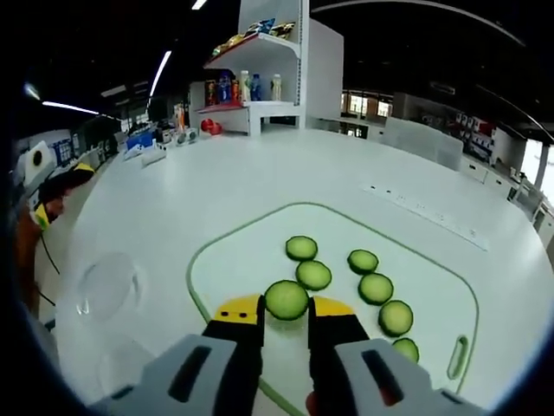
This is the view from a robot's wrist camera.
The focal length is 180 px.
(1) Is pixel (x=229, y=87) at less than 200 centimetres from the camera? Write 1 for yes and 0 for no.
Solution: 1
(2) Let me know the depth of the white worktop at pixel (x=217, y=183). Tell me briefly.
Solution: Approximately 33.7 centimetres.
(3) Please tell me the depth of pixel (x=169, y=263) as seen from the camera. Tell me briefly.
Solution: 16.4 centimetres.
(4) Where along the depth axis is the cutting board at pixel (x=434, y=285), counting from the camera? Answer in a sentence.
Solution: It's about 13.3 centimetres away.
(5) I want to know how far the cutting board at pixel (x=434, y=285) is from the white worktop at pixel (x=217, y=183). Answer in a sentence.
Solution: I'd say 37.9 centimetres.
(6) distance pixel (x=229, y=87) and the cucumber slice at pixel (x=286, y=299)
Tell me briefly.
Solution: About 111.2 centimetres.
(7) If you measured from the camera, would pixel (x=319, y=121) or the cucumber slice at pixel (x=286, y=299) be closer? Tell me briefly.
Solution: Looks like the cucumber slice at pixel (x=286, y=299).
